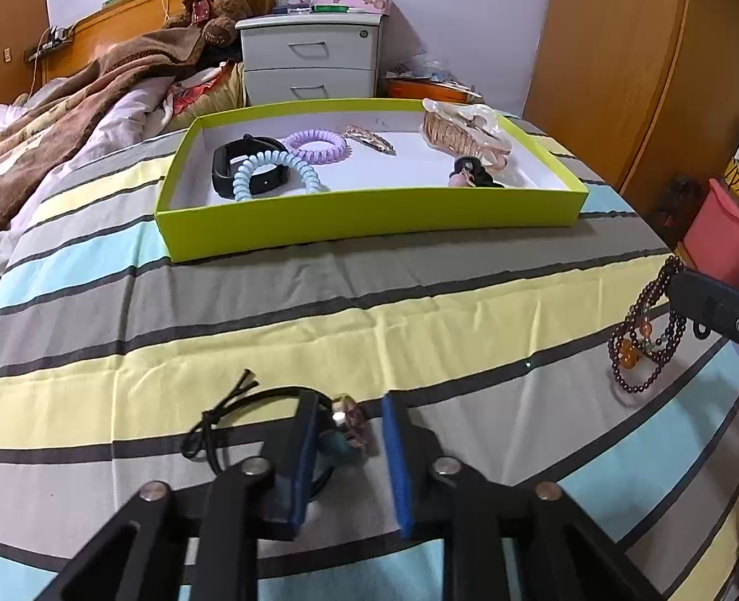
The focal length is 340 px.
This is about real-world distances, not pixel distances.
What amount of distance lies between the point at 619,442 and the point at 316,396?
14.5 centimetres

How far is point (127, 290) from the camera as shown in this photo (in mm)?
151

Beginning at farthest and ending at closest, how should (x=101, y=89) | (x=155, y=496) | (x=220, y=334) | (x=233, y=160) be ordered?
(x=101, y=89), (x=233, y=160), (x=220, y=334), (x=155, y=496)

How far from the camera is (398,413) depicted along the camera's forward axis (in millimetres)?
103

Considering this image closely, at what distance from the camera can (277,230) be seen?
16.7cm

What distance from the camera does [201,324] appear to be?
0.468ft

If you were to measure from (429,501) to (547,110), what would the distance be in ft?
4.265

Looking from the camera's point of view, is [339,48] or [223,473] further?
[339,48]

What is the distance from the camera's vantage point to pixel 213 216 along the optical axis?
14.8 cm

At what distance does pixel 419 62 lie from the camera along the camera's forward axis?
103.7 centimetres

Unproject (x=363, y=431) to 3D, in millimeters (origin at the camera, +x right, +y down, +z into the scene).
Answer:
(-2, 48, 118)

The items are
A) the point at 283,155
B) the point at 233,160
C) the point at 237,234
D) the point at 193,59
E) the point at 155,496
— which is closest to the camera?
the point at 155,496

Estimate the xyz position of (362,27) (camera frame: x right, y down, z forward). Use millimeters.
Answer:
(-6, -727, 687)

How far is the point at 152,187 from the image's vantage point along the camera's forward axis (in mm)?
212

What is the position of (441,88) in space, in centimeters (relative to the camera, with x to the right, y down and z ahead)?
(26.4, -75.0, 101.6)

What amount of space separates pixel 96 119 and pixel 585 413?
32.64 inches

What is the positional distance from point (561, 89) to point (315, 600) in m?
1.273

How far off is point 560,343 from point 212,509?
0.166 metres

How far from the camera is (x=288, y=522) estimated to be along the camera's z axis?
63mm

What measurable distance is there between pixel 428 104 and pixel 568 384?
0.779ft

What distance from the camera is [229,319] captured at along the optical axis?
0.479 ft

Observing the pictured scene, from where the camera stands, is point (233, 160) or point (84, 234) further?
point (233, 160)

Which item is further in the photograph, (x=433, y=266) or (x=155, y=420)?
(x=433, y=266)
